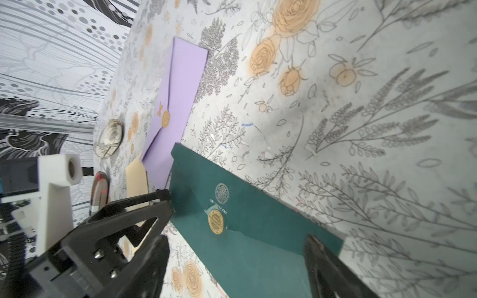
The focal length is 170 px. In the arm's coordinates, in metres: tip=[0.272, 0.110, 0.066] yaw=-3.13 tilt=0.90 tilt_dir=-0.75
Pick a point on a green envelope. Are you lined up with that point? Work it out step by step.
Green envelope: pixel (253, 245)
Where the gripper would land if it went straight down: (281, 223)
Gap right in the picture ≈ -0.028 m
Gap up in the picture ≈ -0.024 m
Picture right, in the arm's axes = (cos(yaw), sin(yaw)) = (cos(-3.13), sin(-3.13)) = (-1.000, -0.012)
Picture up, in the arm's axes = (-sin(yaw), cos(yaw)) = (0.012, -1.000)
Move = gap right · picture right + gap up · picture up = -0.028 · (-1.000, -0.012) + (-0.024) · (0.012, -1.000) = (0.028, 0.024) m
Target = tip + move = (0.272, 0.110) + (0.028, 0.024) = (0.300, 0.134) m
Length of the move = √(0.028² + 0.024²) = 0.037 m
Lined up (within 0.02 m)? 0.037 ≥ 0.02, so no
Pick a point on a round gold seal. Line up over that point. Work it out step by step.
Round gold seal: pixel (216, 221)
Where the gripper would land if it went straight down: (281, 223)
Gap right in the picture ≈ -0.077 m
Gap up in the picture ≈ -0.014 m
Picture right, in the arm's axes = (cos(yaw), sin(yaw)) = (cos(-3.13), sin(-3.13)) = (-1.000, -0.012)
Picture up, in the arm's axes = (-sin(yaw), cos(yaw)) = (0.012, -1.000)
Move = gap right · picture right + gap up · picture up = -0.077 · (-1.000, -0.012) + (-0.014) · (0.012, -1.000) = (0.077, 0.015) m
Target = tip + move = (0.272, 0.110) + (0.077, 0.015) = (0.349, 0.125) m
Length of the move = √(0.077² + 0.015²) = 0.078 m
Lined up before the move (within 0.02 m)? 0.078 ≥ 0.02, so no
